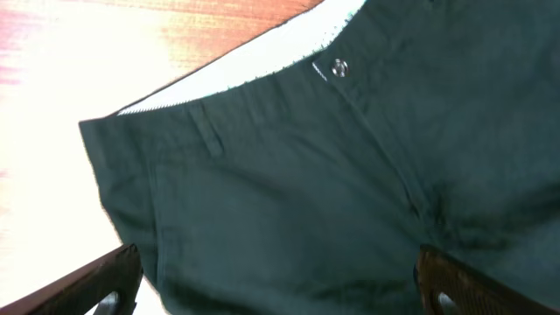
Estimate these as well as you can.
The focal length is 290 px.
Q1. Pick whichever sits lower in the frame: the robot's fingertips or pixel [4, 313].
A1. In the frame, pixel [4, 313] appears lower than the robot's fingertips.

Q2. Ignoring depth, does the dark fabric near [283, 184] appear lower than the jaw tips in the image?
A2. No.

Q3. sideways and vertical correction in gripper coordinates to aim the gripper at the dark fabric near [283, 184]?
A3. The alignment correction needed for the dark fabric near [283, 184] in gripper coordinates is 0.003 meters right and 0.060 meters down.

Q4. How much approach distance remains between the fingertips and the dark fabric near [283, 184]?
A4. The forward offset of the dark fabric near [283, 184] from the gripper's fingertips along the tool axis is 0.147 meters.

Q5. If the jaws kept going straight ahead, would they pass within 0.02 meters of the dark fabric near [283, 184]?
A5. no

